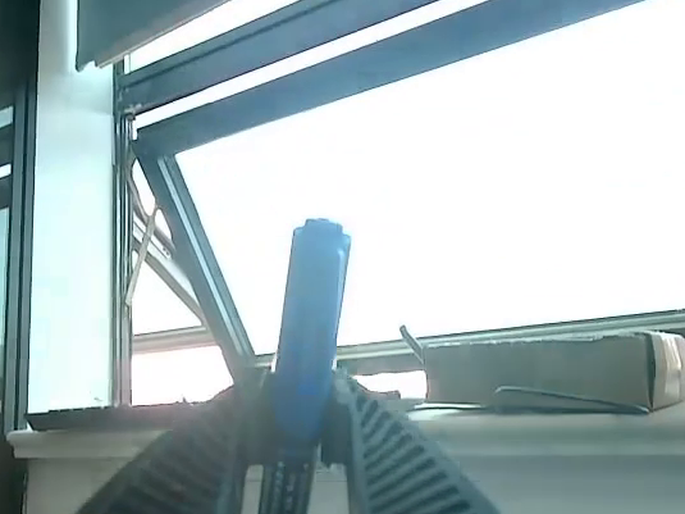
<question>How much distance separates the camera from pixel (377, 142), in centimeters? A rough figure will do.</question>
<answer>~88 centimeters.</answer>
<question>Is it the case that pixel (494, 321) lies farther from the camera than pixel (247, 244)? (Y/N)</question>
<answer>N.</answer>
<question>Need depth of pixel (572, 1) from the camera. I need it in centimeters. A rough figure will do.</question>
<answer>~72 centimeters.</answer>
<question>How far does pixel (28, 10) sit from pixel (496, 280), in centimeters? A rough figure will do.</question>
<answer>~80 centimeters.</answer>
